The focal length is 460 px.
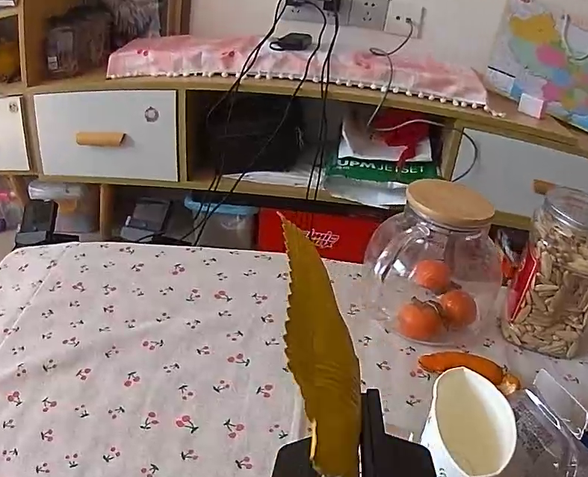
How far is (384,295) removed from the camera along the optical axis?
412 millimetres

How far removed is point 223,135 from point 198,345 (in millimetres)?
632

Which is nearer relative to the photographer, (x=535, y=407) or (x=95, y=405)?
(x=535, y=407)

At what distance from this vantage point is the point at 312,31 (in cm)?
100.0

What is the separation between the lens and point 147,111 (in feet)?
2.930

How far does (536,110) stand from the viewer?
0.878 meters

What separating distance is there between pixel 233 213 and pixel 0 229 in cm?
73.3

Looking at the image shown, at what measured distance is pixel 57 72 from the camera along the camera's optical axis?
938 mm

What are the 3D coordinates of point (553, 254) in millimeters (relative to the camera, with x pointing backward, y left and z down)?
(-364, -229, 10)

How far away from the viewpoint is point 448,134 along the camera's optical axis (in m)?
0.866

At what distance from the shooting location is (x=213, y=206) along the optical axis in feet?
3.338

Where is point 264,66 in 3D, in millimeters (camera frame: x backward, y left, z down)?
(-873, 64, -342)

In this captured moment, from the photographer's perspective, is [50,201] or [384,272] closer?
[384,272]

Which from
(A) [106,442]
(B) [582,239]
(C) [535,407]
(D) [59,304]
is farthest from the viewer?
(D) [59,304]

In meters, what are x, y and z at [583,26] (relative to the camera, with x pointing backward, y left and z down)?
(-0.881, -0.681, -0.551)

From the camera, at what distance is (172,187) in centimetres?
98.0

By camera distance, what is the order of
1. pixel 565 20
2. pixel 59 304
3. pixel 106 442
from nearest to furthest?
pixel 106 442 → pixel 59 304 → pixel 565 20

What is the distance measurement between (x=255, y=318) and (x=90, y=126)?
28.41 inches

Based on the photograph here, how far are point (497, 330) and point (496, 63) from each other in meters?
0.792

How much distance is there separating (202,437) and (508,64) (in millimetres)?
1033

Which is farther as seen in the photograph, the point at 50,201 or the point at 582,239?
the point at 50,201

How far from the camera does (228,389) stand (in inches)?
13.88

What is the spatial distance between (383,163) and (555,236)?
0.584 metres
